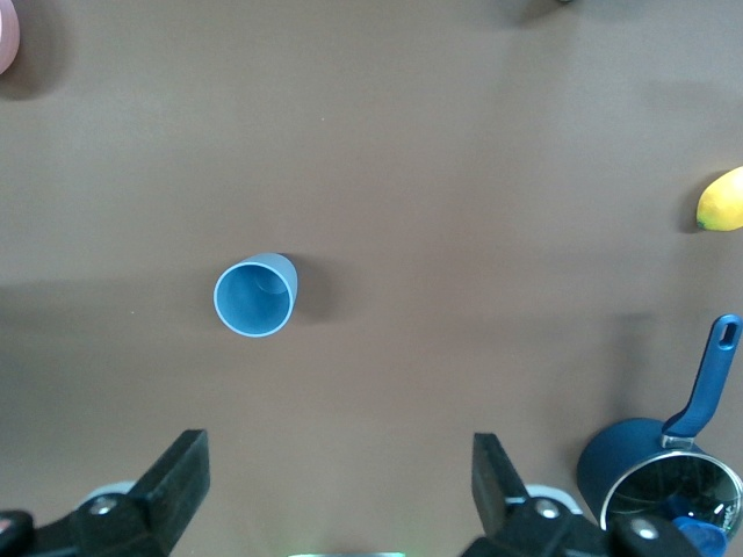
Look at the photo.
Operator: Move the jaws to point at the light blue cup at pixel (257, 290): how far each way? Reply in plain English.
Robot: Just 128 mm to the left and 3 mm up.
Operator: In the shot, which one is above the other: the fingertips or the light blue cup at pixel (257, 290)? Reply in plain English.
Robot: The light blue cup at pixel (257, 290) appears above the fingertips in the shot.
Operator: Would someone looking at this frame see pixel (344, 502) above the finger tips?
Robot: No.
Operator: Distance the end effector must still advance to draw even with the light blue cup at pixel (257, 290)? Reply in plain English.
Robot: Close to 385 mm.
